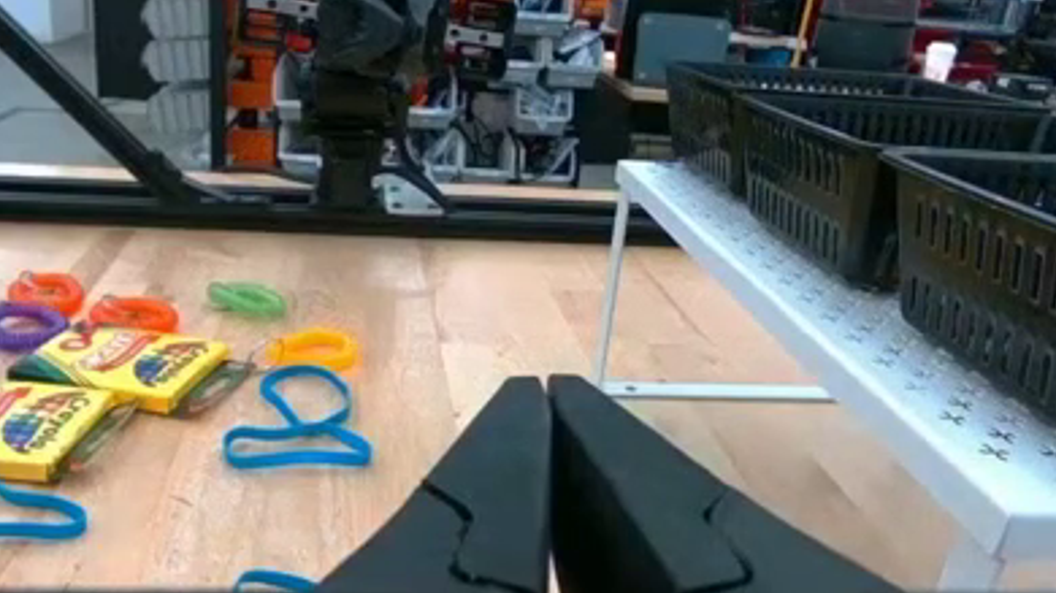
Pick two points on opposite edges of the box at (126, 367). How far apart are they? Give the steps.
True size ≈ 9.9 cm
Opposite edges: (33, 353), (202, 379)
Size in pixels = √((202 − 33)² + (379 − 353)²) = 171 px
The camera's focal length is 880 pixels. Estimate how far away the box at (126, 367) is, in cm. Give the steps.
Depth = focal length × true size / size in pixels = 880 × 9.9 / 171 = 50.9 cm
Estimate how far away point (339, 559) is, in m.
0.36
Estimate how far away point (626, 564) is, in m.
0.07
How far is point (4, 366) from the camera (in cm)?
48.9
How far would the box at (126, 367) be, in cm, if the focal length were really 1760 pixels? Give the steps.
Depth = focal length × true size / size in pixels = 1760 × 9.9 / 171 = 101.9 cm
